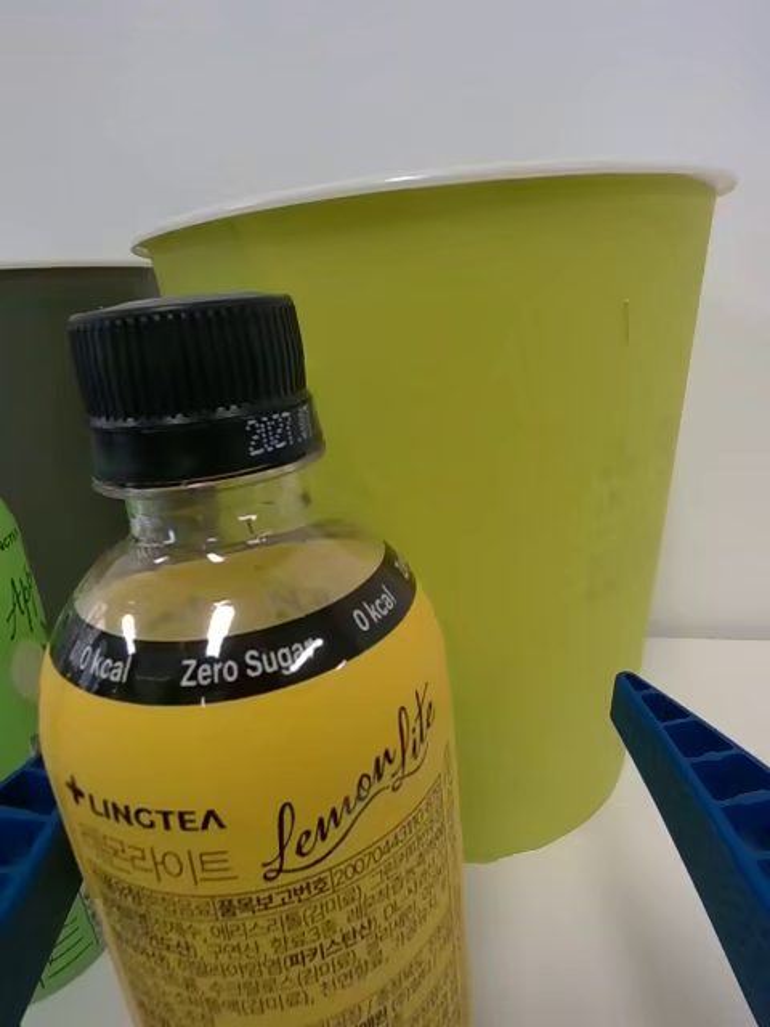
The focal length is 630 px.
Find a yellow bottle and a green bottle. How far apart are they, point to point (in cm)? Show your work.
Yellow bottle: pixel (252, 750), depth ~ 7.3 cm
Green bottle: pixel (28, 621), depth ~ 18.6 cm
Gap across the image ~ 9.1 cm
Depth gap = 18.6 - 7.3 = 11.3 cm
Straight-line distance = sqrt(gap across the image**2 + depth gap**2) = sqrt(9.1**2 + 11.3**2) = 14.5 cm
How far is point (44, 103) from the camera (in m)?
0.336
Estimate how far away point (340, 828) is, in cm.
7.9
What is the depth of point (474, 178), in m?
0.140
